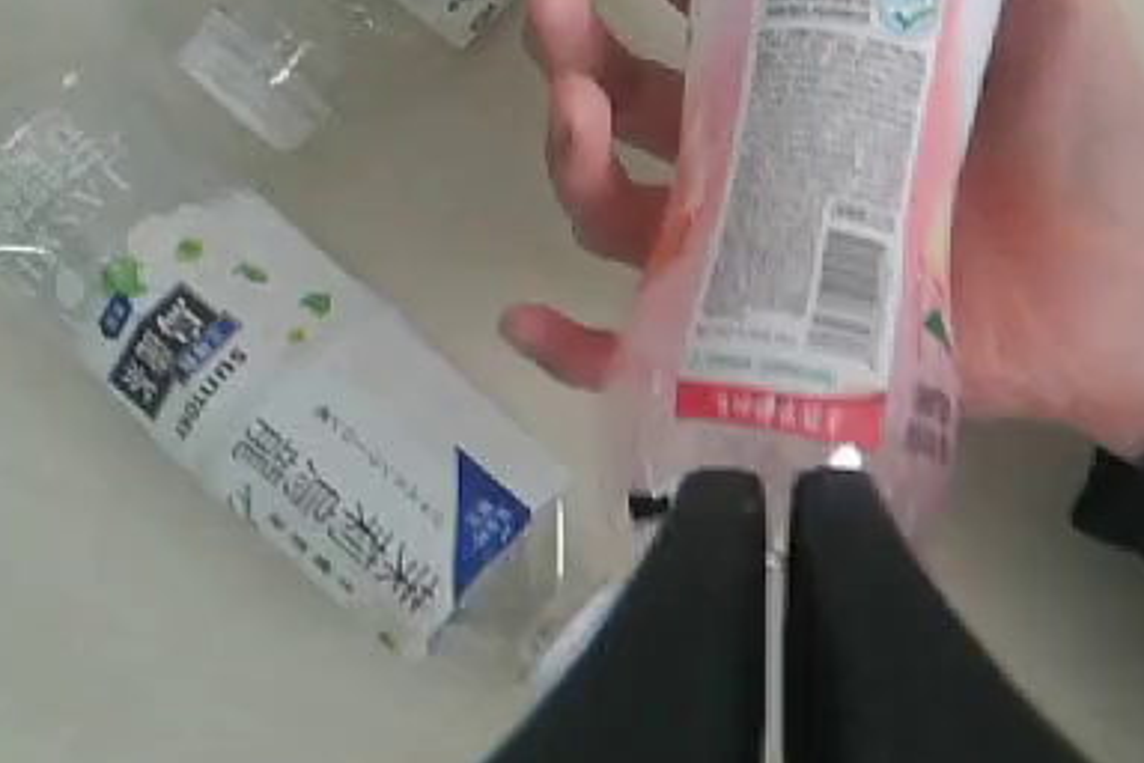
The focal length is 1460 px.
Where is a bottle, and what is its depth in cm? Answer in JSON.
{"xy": [790, 329], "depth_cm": 23.9}
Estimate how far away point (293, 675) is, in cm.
39.3
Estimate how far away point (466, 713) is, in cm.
39.1
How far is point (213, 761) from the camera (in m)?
0.387
